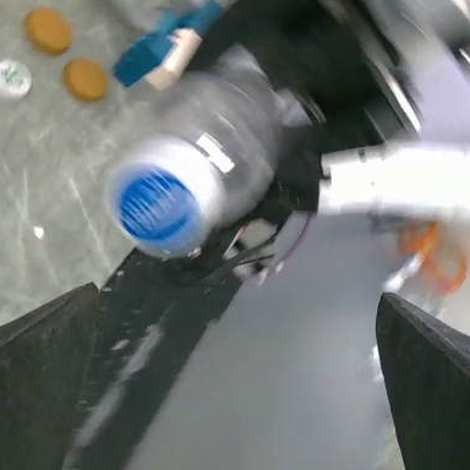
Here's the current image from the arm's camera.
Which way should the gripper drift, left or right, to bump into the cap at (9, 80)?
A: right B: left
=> B
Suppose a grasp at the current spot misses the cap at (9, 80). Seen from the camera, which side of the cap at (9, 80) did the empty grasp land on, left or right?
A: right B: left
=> A
